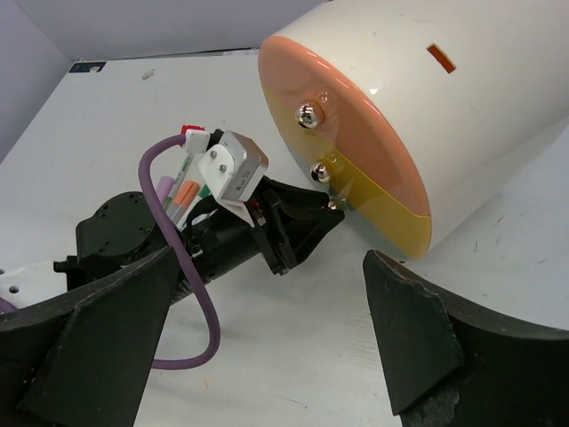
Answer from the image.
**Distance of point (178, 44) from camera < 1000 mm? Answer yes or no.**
Yes

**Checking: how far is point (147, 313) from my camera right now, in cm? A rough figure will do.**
Close to 12 cm.

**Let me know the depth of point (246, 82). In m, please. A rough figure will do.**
Maybe 0.64 m.

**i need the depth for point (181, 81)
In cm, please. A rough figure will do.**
70 cm.

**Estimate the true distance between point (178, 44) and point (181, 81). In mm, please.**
Best guess: 126 mm.

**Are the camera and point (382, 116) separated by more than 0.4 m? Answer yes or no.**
No

